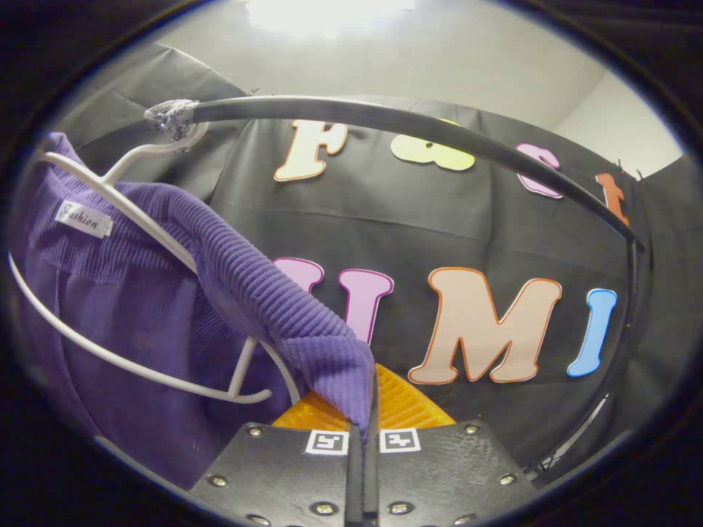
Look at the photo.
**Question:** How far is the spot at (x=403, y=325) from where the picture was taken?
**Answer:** 47.9 centimetres.

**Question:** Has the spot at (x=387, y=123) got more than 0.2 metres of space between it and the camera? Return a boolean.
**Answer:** False

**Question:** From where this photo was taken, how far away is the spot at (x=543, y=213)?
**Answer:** 47.2 centimetres.

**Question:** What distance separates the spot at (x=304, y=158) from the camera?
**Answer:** 64.0 centimetres.

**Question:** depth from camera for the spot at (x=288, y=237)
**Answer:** 57.7 centimetres.

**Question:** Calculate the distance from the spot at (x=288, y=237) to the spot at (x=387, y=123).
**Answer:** 50.3 centimetres.

